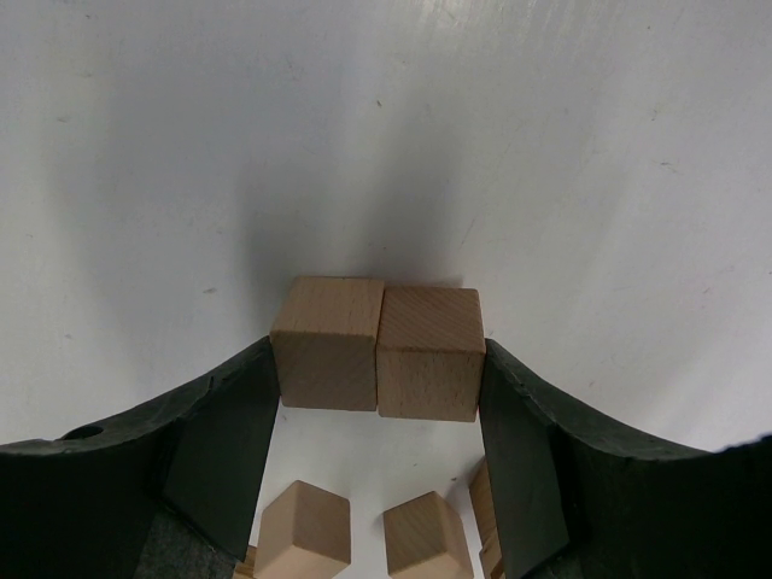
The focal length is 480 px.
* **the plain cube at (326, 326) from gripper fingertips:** 2.3 cm
